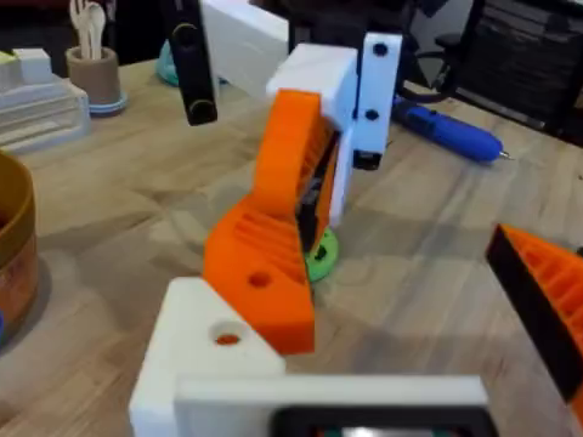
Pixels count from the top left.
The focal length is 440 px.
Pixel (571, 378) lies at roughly 11.8 centimetres from the camera.
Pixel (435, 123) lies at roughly 70.1 centimetres from the camera.
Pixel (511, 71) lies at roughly 167.3 centimetres from the camera.
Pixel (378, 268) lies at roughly 43.9 centimetres from the camera.
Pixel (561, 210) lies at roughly 62.0 centimetres from the camera.
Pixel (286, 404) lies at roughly 11.8 centimetres from the camera.
